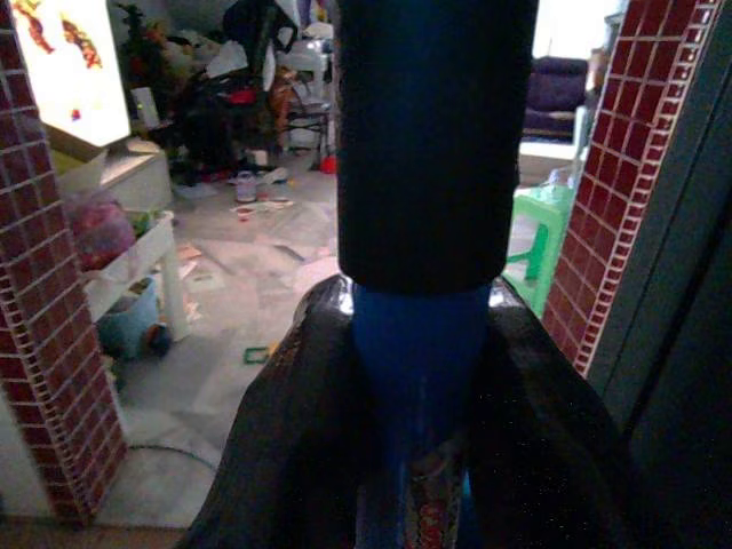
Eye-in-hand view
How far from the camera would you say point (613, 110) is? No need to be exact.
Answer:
around 724 mm
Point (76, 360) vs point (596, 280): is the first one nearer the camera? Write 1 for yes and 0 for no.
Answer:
0
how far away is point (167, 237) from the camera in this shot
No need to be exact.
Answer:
around 1316 mm
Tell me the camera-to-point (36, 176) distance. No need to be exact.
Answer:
around 741 mm
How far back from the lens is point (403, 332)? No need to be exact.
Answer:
around 63 mm
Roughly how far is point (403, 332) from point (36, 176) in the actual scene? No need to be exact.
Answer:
around 875 mm
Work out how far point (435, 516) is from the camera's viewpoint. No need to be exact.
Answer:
around 81 mm
